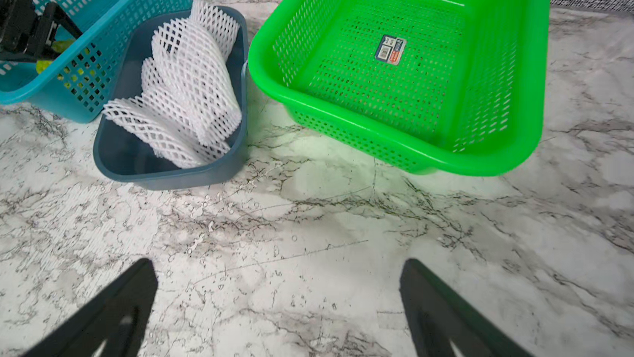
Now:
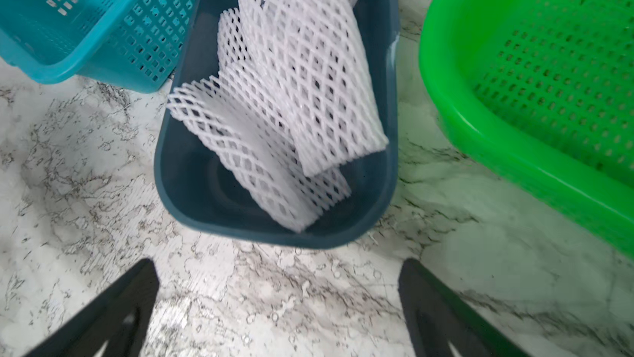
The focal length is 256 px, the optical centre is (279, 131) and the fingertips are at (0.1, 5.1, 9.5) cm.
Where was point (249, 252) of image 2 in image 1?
[169, 214]
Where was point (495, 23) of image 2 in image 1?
[312, 56]
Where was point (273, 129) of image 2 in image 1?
[181, 125]
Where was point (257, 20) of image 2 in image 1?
[161, 54]
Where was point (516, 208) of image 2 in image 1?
[330, 149]
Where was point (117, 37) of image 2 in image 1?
[65, 74]
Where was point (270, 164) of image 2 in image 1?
[177, 137]
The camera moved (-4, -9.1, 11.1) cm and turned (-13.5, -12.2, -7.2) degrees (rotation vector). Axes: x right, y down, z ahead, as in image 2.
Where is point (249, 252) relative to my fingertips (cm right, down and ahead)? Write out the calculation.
In image 1: (169, 214)
Lens distortion: small
Without the rotation = (169, 214) rotated by (13.5, 12.2, 7.2) degrees = (227, 138)
Parallax in y = 138 − 252 = -114 px
Pixels from centre = 138 − 131 = 7 px
Depth = (focal length × move down − pixels from centre × move ahead) / parallax = (256 × (-9.1) − 7 × 11.1) / (-114) = (-2329.6 − 77.7) / (-114) = -2407.3 / (-114) = 21.1 cm
Right of the camera ≈ -2.5 cm
Down from the camera ≈ 9.3 cm
Offset = (right, down, depth) − fingertips = (-2.5, 9.3, 21.1) − (0.1, 5.1, 9.5) = (-2.6, 4.2, 11.6) cm
If I closed now, would that point be between the fingertips? no
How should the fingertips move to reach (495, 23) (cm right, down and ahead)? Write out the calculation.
In image 1: (312, 56)
Lens distortion: small
Without the rotation = (312, 56) rotated by (13.5, 12.2, 7.2) degrees = (392, -13)
Parallax in x = 392 − 495 = -103 px
Pixels from centre = 392 − 279 = 113 px
Depth = (focal length × move right − pixels from centre × move ahead) / parallax = (256 × (-4) − 113 × 11.1) / (-103) = (-1024 − 1254.3) / (-103) = -2278.3 / (-103) = 22.1 cm
Right of the camera ≈ 18.7 cm
Down from the camera ≈ -8.6 cm
Offset = (right, down, depth) − fingertips = (18.7, -8.6, 22.1) − (0.1, 5.1, 9.5) = (18.6, -13.7, 12.6) cm
If I closed now, would that point be between the fingertips? no
